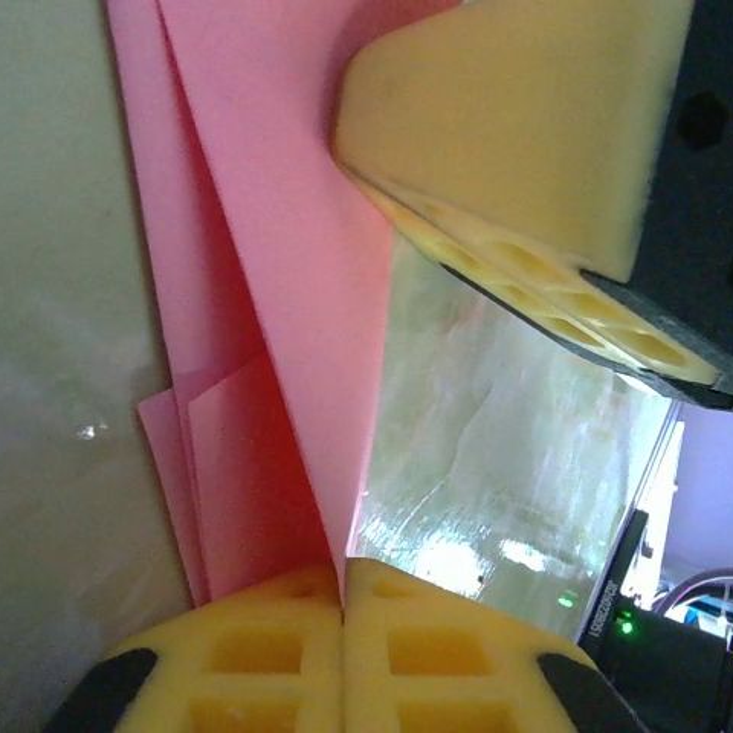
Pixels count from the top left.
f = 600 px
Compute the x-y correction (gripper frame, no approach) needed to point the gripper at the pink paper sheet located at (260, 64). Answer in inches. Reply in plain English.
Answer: The in-plane displacement from the gripper axis to the pink paper sheet located at (260, 64) amounts to 0.4 inches left and 2.7 inches up.
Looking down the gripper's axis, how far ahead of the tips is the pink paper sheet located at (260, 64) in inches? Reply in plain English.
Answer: Ignoring sideways offset, the pink paper sheet located at (260, 64) is ahead of the fingertips along the approach axis by 0.3 inches.
